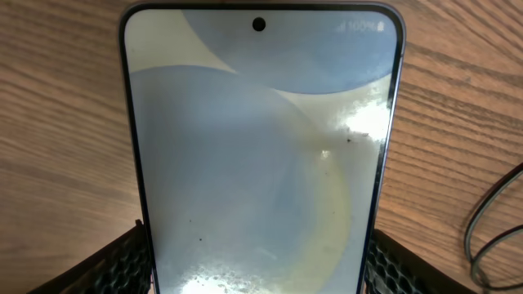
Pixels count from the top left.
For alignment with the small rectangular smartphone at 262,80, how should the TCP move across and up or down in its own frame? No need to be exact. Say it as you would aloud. right by one millimetre and up by fifty-seven millimetres
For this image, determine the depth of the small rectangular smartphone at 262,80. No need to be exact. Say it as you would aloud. seventy-one millimetres
